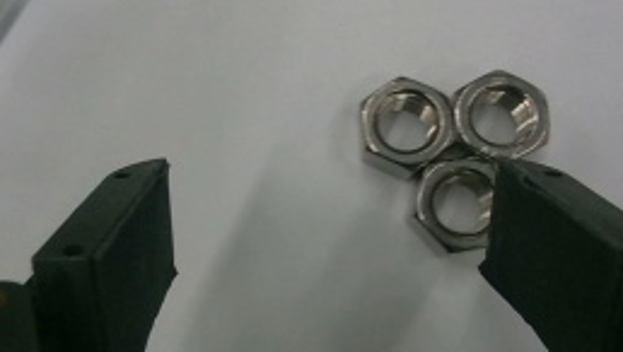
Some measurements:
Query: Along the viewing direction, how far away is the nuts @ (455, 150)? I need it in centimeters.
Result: 12.5
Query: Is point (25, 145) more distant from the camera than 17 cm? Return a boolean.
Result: false
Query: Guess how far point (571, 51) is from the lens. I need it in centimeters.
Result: 13.7
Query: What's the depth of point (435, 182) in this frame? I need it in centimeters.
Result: 12.4
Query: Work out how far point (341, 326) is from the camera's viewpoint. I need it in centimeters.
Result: 12.6
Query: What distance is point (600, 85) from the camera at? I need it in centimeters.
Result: 13.5
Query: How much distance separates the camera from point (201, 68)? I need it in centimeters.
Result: 14.0
